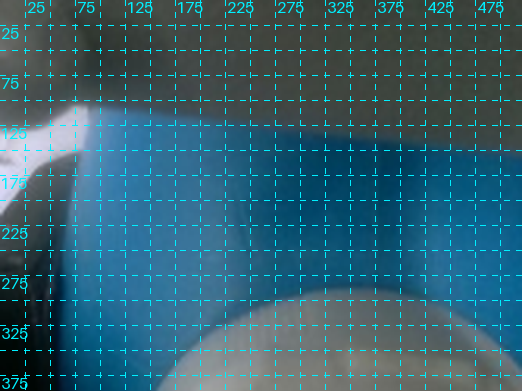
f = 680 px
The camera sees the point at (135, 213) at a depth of 7.7 cm.
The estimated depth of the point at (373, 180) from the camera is 7.3 cm.
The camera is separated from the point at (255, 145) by 7.3 cm.
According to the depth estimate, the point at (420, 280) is 7.4 cm from the camera.
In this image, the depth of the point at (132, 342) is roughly 7.6 cm.
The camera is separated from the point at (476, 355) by 6.5 cm.
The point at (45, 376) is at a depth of 8.1 cm.
